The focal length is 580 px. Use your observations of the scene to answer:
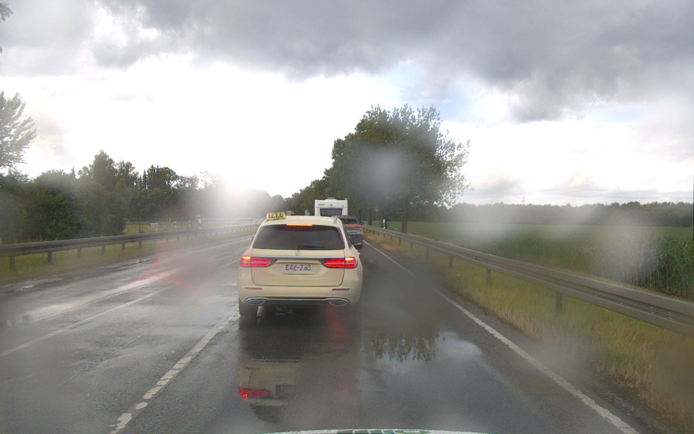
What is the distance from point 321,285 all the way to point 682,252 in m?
15.3

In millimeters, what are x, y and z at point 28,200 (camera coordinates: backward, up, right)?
(-41664, 856, -23138)

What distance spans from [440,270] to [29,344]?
10.6 meters

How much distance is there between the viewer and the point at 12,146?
5252cm

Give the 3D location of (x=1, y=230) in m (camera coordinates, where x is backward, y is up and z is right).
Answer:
(-38.33, -1.10, -23.02)

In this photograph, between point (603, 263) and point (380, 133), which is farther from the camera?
point (380, 133)

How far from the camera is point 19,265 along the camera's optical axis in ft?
55.4

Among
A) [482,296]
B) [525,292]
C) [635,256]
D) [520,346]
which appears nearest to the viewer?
[520,346]

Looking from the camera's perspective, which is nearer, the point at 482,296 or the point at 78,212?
the point at 482,296

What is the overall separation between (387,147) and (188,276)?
40.9 meters

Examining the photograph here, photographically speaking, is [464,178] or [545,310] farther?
[464,178]

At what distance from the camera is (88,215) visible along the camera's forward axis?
47.7 m

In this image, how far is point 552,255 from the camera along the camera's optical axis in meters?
27.6

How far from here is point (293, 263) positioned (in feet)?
25.6

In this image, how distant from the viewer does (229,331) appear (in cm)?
759

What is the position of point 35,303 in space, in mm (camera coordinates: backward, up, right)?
(-10144, -1489, -5520)

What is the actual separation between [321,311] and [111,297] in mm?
5023

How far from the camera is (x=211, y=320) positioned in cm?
757

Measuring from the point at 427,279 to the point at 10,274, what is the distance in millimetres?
10313

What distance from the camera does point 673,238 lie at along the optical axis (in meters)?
23.8

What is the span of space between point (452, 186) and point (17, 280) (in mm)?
37727

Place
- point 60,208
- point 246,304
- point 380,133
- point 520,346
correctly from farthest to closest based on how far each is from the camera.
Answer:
point 380,133, point 60,208, point 246,304, point 520,346

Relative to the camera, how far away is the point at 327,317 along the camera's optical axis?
773cm
